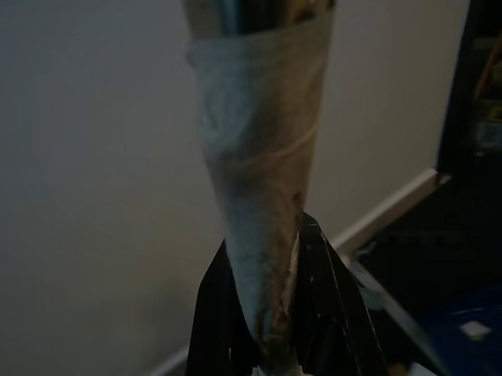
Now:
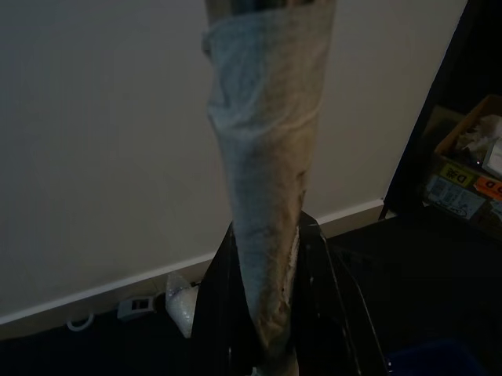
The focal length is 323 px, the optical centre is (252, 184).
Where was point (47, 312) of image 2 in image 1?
out of view
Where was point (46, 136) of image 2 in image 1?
[88, 250]
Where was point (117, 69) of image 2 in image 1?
[133, 162]
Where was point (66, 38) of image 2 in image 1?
[74, 156]
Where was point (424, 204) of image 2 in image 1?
[478, 154]
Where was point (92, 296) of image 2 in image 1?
[179, 364]
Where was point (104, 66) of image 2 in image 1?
[120, 165]
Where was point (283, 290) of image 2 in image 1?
on the gripper
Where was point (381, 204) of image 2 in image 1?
[434, 173]
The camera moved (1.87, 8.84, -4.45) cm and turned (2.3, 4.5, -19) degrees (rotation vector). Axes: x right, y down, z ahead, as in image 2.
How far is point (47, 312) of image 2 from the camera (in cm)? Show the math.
In image 1: out of view, so can't triangulate
Depth ≈ 68.1 cm
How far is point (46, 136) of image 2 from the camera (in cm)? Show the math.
In image 1: (88, 250)
Lens distortion: small
Without the rotation = (88, 250) rotated by (-2.3, -4.5, 19) degrees = (38, 202)
Disparity in y = 202 − 136 = 66 px
Pixels from centre = 202 − 184 = 18 px
Depth = (focal length × move down − pixels from centre × move ahead) / disparity = (323 × 8.84 − 18 × (-4.45)) / 66 = (2855.32 − (-80.1)) / 66 = 2935.42 / 66 = 44.5 cm
